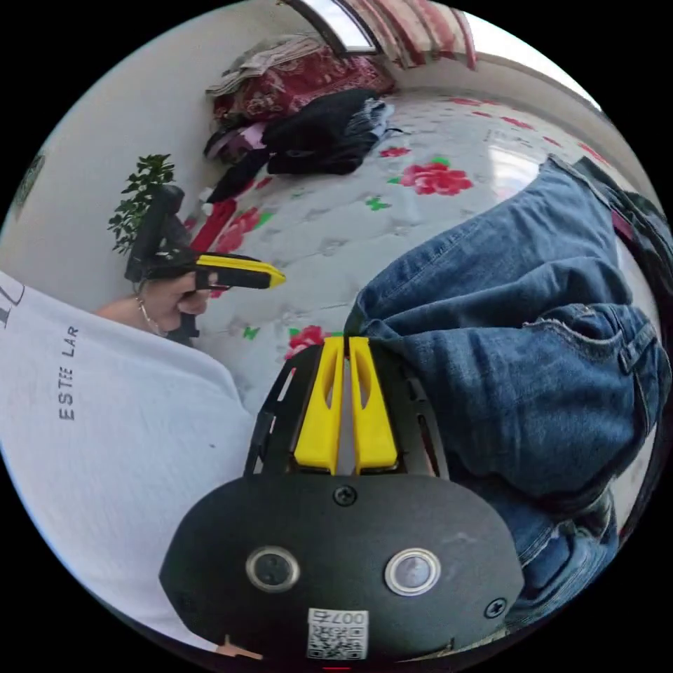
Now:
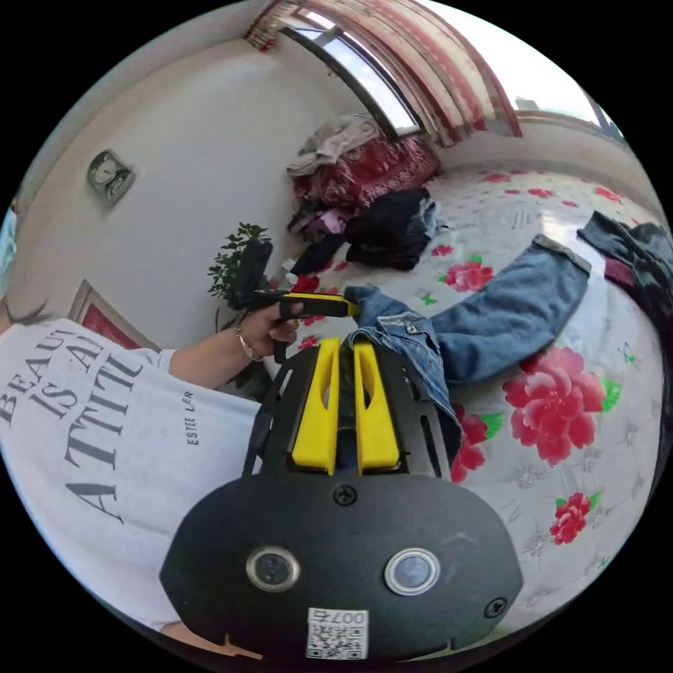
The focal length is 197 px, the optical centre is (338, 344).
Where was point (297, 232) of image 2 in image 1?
[215, 156]
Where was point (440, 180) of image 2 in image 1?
[394, 97]
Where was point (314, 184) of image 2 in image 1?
[236, 101]
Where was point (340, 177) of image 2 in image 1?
[267, 88]
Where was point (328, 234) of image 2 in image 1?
[250, 151]
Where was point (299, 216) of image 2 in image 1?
[216, 138]
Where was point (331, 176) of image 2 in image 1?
[256, 88]
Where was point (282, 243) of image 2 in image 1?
[197, 172]
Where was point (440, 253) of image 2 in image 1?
[391, 154]
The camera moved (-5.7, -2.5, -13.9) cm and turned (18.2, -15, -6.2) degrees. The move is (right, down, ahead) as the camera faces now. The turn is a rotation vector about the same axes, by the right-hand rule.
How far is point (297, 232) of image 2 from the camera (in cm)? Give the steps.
Same point in image 1: (215, 156)
Lens distortion: too large to triangulate
Estimated depth ≈ 115.5 cm
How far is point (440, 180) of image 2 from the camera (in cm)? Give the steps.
Same point in image 1: (394, 97)
Lens distortion: too large to triangulate
Estimated depth ≈ 92.6 cm
